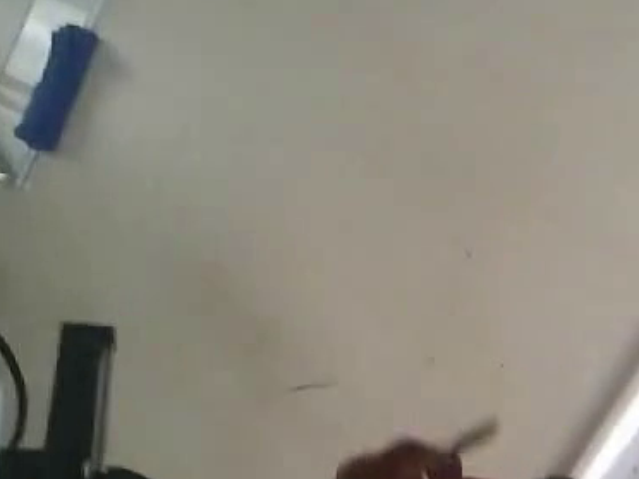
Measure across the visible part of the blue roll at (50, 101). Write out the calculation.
Real span ≈ 16.3 cm
Endpoints: (33, 146), (80, 27)
Span in the image = √((80 − 33)² + (146 − 27)²) = 128 px
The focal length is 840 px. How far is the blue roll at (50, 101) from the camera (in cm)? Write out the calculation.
Depth = focal length × real span ÷ span in the image = 840 × 16.3 ÷ 128 = 107.0 cm
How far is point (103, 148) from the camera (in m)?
0.945
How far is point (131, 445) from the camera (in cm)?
68.7
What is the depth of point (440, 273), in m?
0.473
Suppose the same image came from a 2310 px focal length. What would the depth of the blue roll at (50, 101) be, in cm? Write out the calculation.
Depth = focal length × real span ÷ span in the image = 2310 × 16.3 ÷ 128 = 294.2 cm
